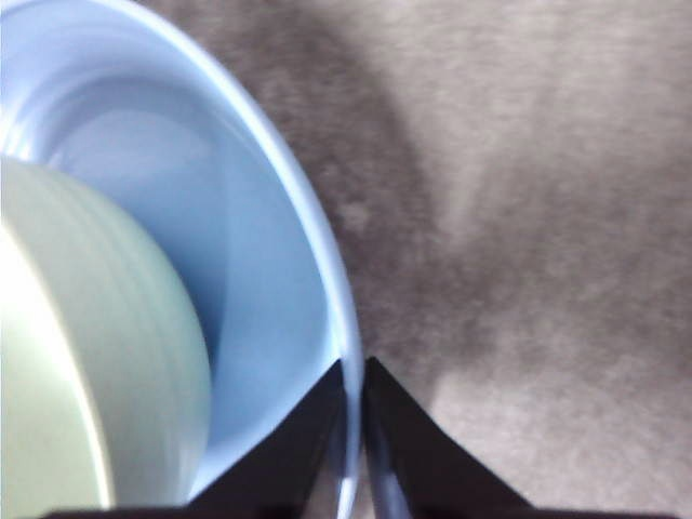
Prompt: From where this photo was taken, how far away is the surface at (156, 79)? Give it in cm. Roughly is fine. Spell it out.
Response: fourteen centimetres

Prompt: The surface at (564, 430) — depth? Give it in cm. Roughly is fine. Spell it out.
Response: eleven centimetres

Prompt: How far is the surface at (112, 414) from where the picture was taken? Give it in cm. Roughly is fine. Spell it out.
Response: nine centimetres

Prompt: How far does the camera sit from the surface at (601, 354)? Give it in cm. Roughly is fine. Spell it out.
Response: eleven centimetres

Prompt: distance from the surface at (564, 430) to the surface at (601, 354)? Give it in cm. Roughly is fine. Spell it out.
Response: two centimetres

